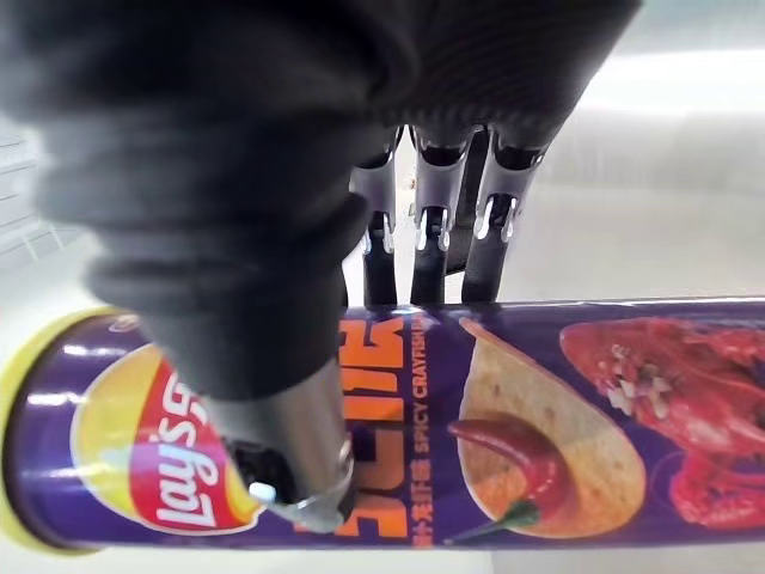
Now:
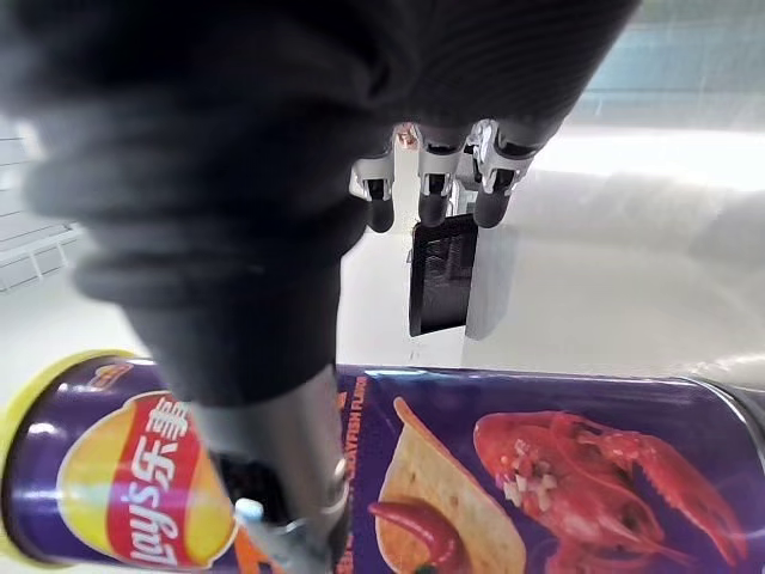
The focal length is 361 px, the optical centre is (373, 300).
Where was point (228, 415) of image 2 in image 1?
on the gripper
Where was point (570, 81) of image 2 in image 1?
on the gripper
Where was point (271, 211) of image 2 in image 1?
on the gripper
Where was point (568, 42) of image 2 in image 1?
on the gripper
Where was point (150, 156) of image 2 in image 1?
on the gripper
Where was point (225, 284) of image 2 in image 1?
on the gripper
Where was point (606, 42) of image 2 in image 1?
on the gripper
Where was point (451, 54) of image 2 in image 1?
on the gripper
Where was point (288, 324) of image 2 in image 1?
on the gripper
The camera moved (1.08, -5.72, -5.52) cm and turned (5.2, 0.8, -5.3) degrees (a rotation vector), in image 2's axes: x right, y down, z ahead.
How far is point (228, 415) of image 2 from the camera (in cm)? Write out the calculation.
In image 1: it moves with the camera, so can't triangulate
Depth by eye ≈ 6.6 cm
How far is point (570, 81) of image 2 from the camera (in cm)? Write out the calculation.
In image 1: it moves with the camera, so can't triangulate
Depth by eye ≈ 7.0 cm
